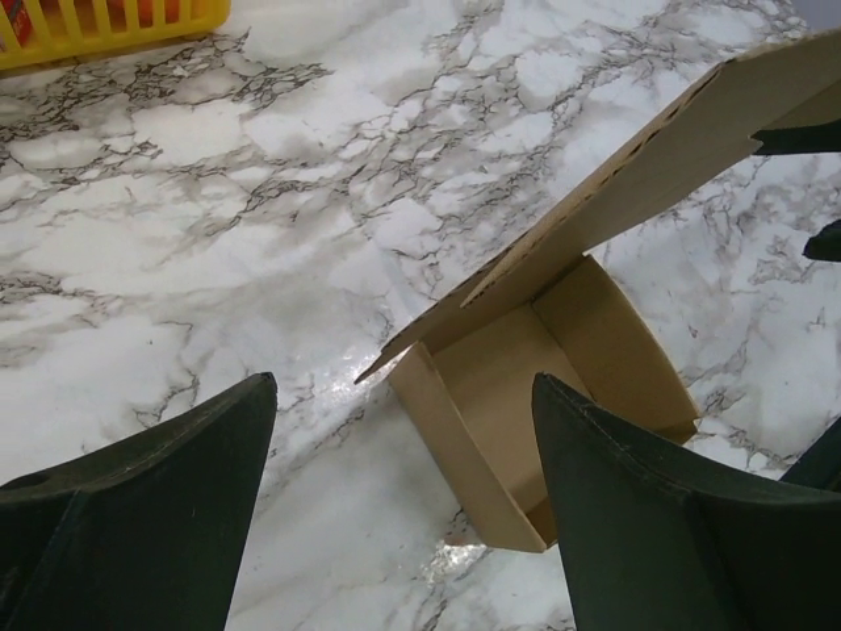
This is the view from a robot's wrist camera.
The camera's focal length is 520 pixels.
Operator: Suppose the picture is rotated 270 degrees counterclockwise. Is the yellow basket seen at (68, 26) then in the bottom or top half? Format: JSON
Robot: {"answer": "top"}
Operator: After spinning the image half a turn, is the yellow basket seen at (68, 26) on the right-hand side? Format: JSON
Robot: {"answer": "yes"}
